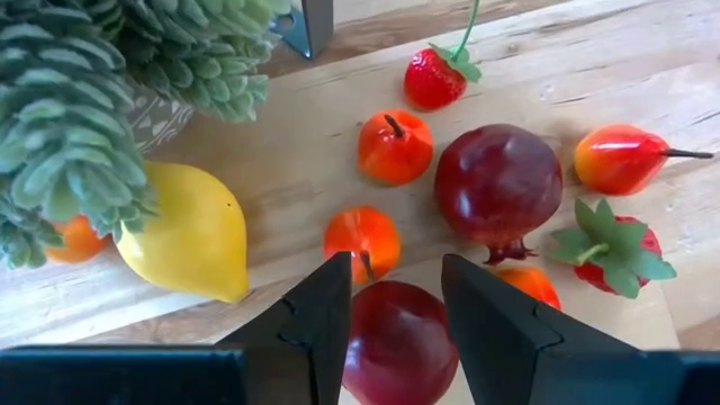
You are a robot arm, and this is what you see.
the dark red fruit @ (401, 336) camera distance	5 inches
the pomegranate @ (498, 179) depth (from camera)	5 inches
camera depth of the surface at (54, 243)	4 inches
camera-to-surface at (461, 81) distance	6 inches
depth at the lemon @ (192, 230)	5 inches
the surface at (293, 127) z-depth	7 inches
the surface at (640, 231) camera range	5 inches
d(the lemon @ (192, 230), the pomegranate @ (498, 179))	4 inches
